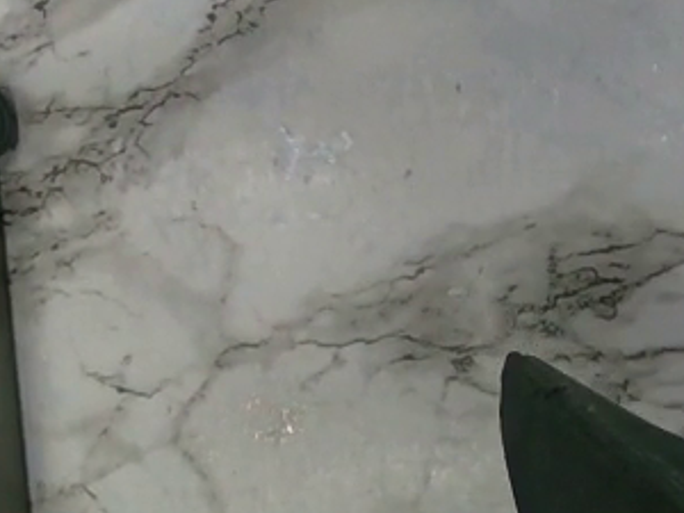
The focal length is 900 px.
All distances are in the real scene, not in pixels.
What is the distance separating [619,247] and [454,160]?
0.143 ft

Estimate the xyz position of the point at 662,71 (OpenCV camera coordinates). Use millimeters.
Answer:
(70, -41, 202)

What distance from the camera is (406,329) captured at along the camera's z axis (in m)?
0.233

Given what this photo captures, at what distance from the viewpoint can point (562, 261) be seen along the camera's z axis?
0.215 m

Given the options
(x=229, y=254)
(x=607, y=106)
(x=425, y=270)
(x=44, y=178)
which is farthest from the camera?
(x=44, y=178)

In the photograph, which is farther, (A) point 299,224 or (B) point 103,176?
(B) point 103,176

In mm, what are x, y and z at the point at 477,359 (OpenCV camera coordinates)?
(33, 26, 226)

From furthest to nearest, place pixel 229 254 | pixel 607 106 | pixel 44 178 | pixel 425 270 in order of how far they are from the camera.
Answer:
1. pixel 44 178
2. pixel 229 254
3. pixel 425 270
4. pixel 607 106

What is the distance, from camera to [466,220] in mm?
223

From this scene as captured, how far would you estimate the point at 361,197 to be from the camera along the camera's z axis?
23.3 centimetres

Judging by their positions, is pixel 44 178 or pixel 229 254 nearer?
pixel 229 254

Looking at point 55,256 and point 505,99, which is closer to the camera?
point 505,99

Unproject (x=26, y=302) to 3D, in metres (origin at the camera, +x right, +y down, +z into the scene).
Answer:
(-0.103, 0.015, 0.283)

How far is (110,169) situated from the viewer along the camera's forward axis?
0.264 metres

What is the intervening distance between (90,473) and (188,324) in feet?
0.212

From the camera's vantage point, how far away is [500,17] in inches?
8.46

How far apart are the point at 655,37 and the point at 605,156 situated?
2.8cm

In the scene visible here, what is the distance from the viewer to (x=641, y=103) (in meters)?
0.205

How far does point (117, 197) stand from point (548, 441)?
0.568 feet

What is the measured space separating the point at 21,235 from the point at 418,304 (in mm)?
133

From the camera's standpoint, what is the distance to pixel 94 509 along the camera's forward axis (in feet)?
0.923

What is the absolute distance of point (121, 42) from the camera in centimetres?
25.7
